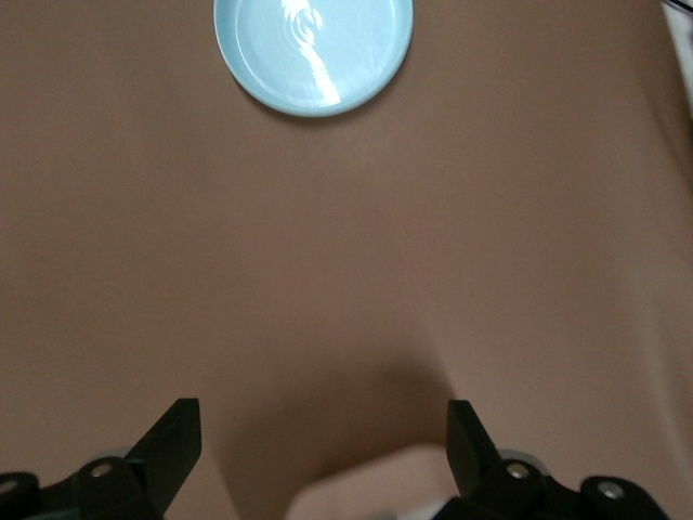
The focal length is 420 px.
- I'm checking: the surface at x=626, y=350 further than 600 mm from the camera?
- No
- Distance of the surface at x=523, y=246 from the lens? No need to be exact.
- 416 mm
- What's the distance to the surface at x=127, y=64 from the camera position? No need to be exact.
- 411 mm
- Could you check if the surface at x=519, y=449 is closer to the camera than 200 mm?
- No
